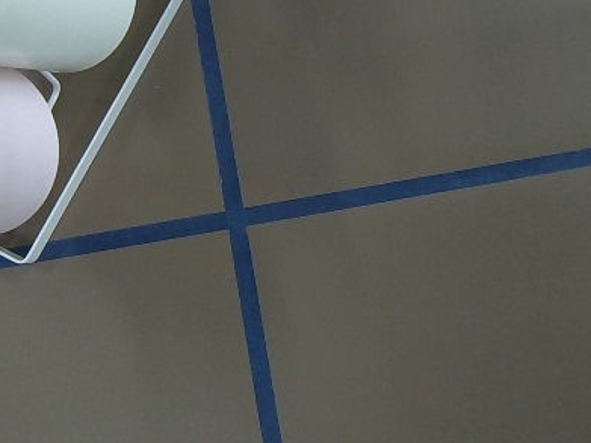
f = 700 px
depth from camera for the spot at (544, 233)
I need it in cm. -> Somewhere near 37.7 cm.
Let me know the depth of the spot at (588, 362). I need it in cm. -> 37.4 cm or so.
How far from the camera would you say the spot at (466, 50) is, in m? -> Estimated at 0.381 m.
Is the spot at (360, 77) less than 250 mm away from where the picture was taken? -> Nope.
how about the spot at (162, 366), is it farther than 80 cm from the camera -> Nope.
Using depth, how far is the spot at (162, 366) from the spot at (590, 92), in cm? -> I get 27.2 cm.
